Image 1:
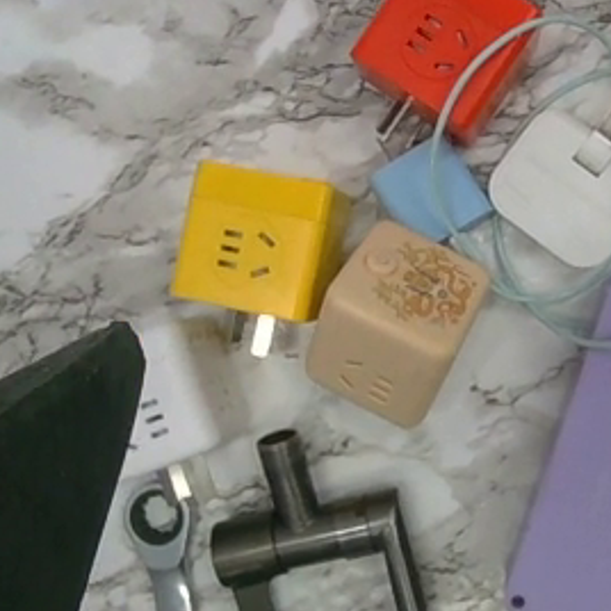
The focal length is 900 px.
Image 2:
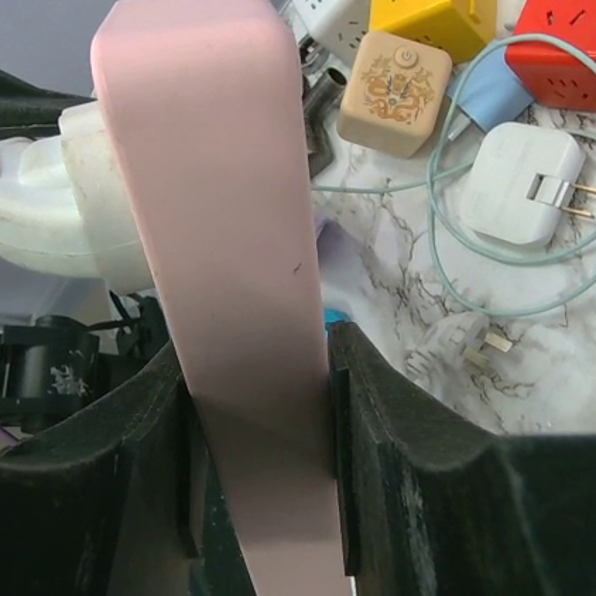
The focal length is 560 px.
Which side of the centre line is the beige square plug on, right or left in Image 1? right
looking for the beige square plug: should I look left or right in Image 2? right
